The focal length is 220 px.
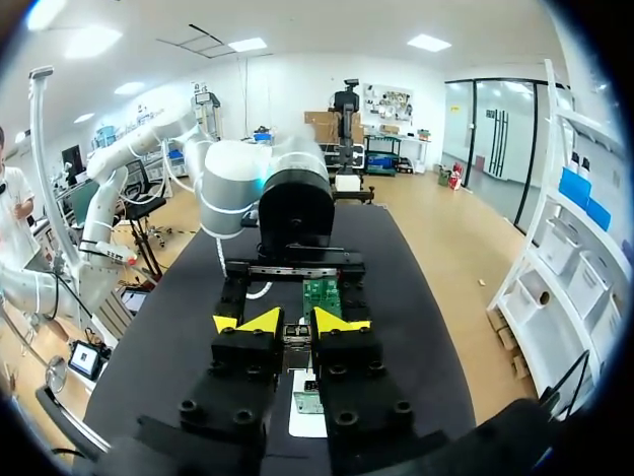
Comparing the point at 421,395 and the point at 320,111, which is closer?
the point at 421,395

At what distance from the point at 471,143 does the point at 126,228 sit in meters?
6.162

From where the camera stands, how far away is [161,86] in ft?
9.232

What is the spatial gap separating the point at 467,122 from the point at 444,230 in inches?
115.15

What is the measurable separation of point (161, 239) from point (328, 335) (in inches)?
99.66

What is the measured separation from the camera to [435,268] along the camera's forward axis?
1607 millimetres

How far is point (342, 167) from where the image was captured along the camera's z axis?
97.86 inches

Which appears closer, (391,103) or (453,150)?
(391,103)

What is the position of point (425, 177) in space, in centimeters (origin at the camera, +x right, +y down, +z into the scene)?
(219.2, -120.0, 378.8)

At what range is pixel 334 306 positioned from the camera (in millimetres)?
305

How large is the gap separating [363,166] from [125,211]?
3542 millimetres

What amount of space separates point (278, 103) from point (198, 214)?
250.0 centimetres

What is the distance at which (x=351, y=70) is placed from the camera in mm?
3045

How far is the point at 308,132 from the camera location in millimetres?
3643

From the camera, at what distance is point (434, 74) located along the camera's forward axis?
2993 millimetres

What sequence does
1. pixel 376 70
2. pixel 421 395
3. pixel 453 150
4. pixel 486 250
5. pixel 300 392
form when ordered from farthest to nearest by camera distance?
pixel 453 150
pixel 376 70
pixel 486 250
pixel 421 395
pixel 300 392

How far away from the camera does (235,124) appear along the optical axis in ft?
11.473

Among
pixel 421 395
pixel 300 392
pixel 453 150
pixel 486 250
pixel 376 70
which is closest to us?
pixel 300 392

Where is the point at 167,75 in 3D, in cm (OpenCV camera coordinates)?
(-311.7, -346.2, 269.5)

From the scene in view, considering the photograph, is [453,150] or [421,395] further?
[453,150]

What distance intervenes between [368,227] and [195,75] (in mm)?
4650

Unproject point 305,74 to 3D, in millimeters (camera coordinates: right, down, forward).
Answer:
(-158, -2973, 3070)

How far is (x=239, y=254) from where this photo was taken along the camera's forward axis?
1.852ft
